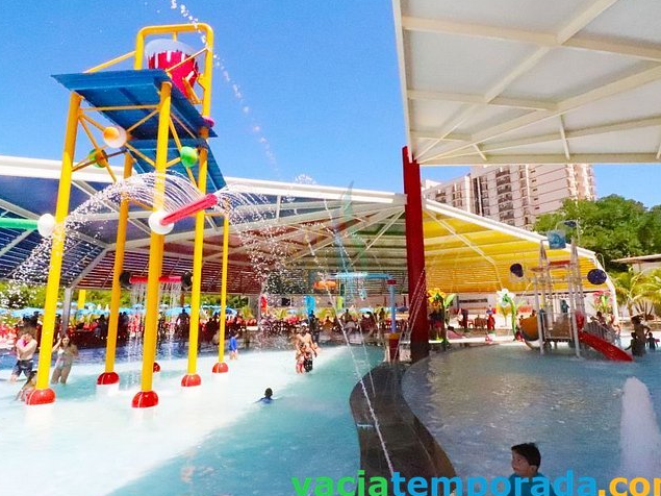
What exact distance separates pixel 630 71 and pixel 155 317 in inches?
406

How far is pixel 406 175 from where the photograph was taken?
15041 mm

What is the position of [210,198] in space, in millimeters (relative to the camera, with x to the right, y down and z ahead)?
(-1837, -758, 6275)

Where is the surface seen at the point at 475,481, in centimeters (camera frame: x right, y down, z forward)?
(135, 219, 381)

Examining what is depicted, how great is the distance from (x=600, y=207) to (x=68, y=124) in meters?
60.7

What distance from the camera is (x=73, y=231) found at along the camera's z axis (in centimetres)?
1462

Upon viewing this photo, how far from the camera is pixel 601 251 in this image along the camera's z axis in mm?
46411

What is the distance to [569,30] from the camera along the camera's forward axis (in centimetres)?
701

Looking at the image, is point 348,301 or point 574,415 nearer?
point 574,415

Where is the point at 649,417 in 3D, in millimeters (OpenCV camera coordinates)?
(4724, 2510, 6055)

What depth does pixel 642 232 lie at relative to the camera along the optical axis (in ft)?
160

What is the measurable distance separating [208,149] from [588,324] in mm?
14134

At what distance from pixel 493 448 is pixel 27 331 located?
10045 mm

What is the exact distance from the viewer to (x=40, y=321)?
2391cm

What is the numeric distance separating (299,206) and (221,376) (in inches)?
231

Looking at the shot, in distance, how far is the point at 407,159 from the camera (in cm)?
1522

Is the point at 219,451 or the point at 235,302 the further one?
the point at 235,302

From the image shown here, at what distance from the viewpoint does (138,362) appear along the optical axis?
1481cm

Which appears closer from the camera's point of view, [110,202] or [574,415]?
[574,415]

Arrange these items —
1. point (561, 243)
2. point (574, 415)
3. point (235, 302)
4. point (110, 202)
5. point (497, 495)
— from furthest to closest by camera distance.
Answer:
point (235, 302), point (561, 243), point (110, 202), point (574, 415), point (497, 495)

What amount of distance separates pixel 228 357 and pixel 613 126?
14458mm

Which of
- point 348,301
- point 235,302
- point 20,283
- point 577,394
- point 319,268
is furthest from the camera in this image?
point 235,302

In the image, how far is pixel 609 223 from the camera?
50966 millimetres
